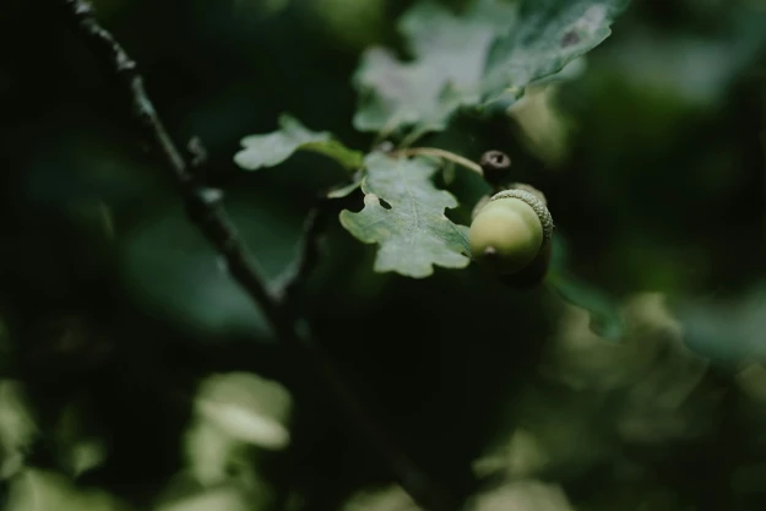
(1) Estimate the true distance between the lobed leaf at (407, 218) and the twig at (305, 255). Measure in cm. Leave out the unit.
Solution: 4.8
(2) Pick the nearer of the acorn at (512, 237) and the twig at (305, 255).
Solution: acorn
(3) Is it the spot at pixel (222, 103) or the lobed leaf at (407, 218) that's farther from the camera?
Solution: spot at pixel (222, 103)
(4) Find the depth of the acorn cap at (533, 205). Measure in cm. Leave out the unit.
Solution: 28.7
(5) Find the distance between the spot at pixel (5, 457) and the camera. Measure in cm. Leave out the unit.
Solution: 41.3
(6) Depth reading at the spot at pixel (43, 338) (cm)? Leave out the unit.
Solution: 42.9
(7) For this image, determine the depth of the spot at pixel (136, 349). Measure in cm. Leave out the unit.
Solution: 43.7
